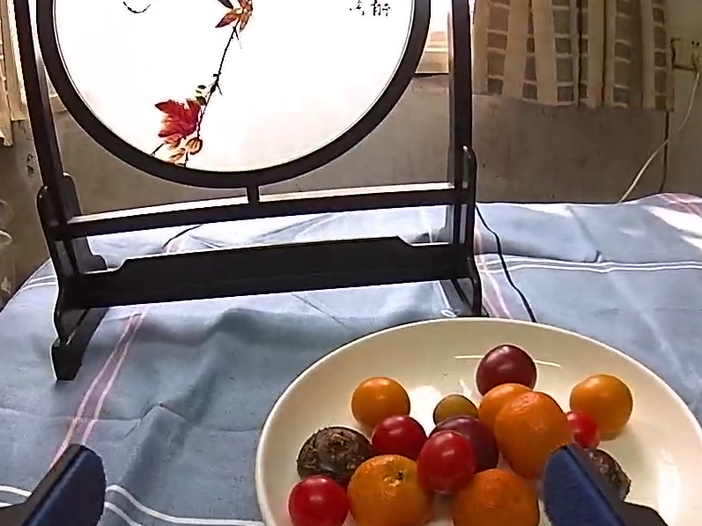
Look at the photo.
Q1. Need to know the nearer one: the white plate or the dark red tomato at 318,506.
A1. dark red tomato

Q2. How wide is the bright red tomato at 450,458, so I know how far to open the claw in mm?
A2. 28

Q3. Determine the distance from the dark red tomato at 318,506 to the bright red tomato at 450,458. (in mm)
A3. 66

